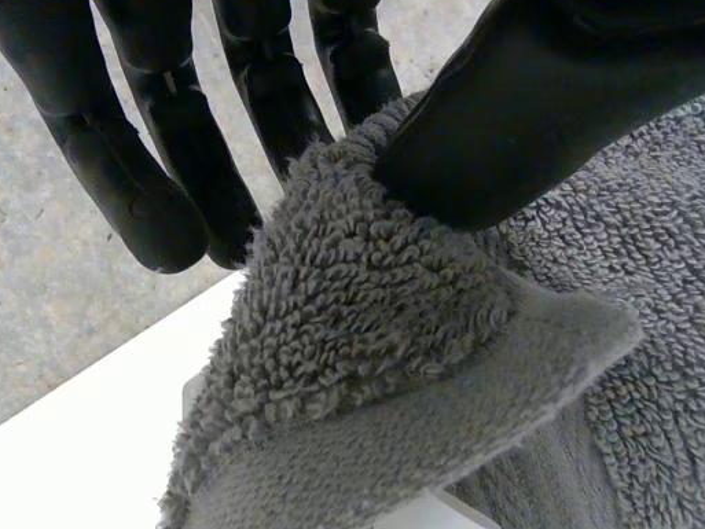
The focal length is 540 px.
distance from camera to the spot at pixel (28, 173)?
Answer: About 48.5 centimeters
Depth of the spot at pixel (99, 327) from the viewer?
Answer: About 52.7 centimeters
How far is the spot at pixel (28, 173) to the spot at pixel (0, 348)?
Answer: About 16.8 centimeters
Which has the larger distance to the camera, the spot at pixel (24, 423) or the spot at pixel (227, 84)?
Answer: The spot at pixel (227, 84)
